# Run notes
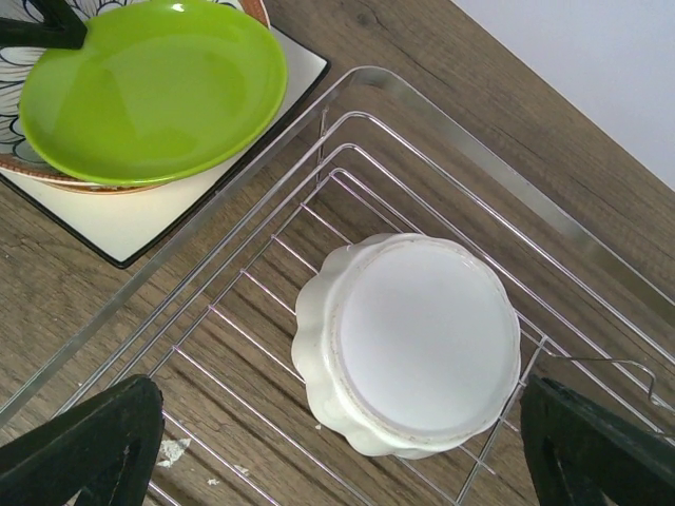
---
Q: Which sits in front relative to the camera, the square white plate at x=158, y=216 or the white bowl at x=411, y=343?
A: The white bowl.
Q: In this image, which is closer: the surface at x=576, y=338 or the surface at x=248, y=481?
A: The surface at x=248, y=481.
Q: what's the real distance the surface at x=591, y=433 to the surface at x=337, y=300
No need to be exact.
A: 16 cm.
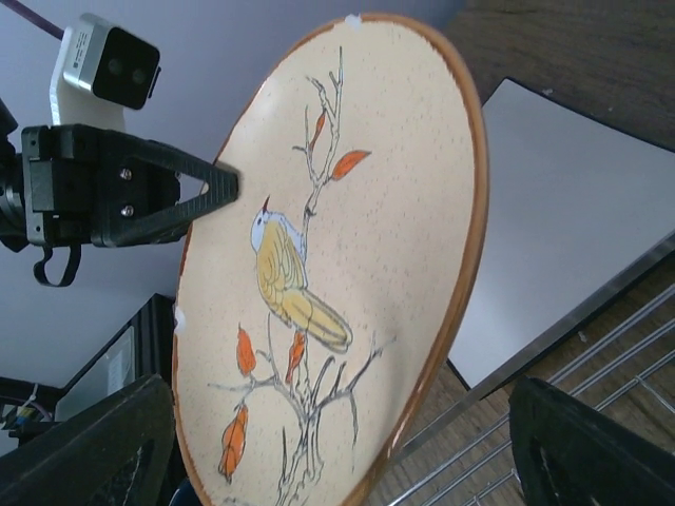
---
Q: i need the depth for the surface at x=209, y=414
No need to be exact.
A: 19 cm.
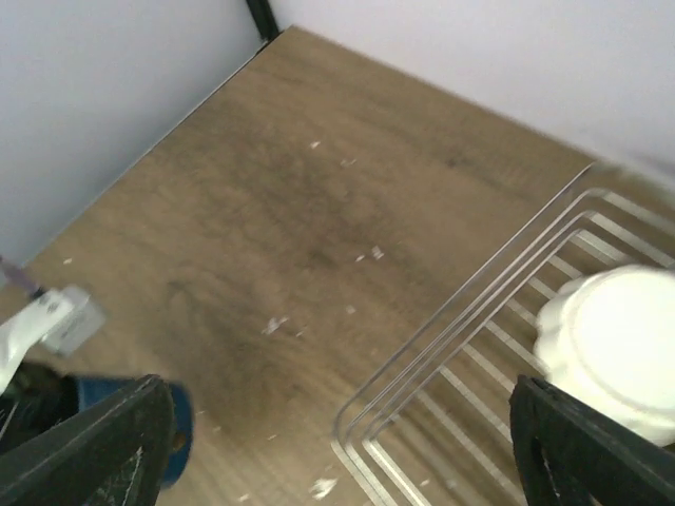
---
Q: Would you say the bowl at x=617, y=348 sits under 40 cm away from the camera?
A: Yes.
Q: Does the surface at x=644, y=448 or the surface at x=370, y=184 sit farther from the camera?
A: The surface at x=370, y=184.
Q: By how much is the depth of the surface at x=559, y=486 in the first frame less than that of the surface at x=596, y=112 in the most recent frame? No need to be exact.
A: 33 cm.
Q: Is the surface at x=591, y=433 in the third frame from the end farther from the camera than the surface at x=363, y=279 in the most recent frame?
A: No.
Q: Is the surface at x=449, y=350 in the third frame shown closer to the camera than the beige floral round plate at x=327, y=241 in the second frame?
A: No.
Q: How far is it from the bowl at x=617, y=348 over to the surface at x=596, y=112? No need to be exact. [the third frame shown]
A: 25 cm.
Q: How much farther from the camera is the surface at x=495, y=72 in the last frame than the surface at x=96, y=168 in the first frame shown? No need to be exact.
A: 24 cm.
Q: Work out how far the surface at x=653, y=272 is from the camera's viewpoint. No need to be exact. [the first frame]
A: 37 cm.
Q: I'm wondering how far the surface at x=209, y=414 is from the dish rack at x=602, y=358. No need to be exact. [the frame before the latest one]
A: 24 cm.
